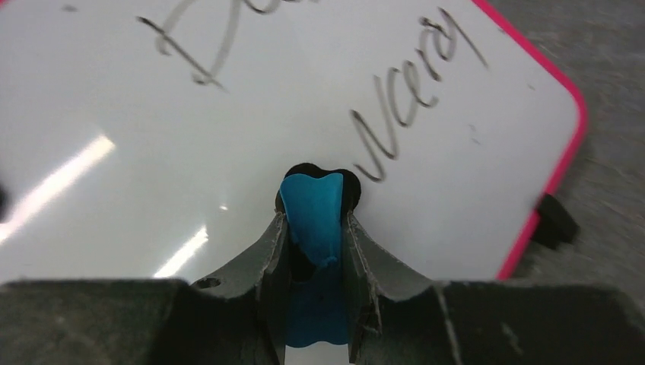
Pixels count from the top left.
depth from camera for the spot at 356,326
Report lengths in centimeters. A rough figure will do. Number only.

9

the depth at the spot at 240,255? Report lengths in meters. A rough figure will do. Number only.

0.10

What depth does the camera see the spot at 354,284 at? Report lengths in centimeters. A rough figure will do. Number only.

9

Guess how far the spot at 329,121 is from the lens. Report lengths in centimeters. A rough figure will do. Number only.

17

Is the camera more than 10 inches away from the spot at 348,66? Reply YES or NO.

NO

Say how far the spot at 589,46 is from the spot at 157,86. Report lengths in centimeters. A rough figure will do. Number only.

33

